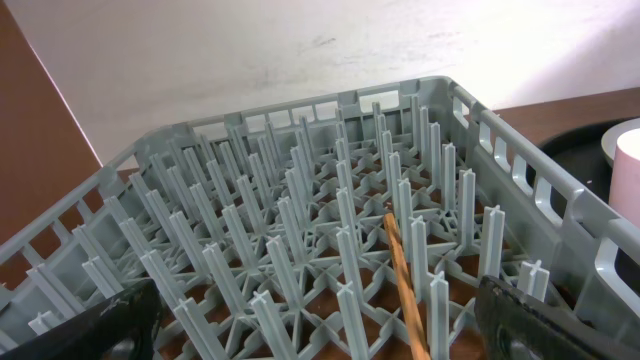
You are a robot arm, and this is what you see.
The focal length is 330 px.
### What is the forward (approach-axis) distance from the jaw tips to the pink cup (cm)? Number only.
16.3

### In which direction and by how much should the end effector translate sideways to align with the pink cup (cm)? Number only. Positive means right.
24.6

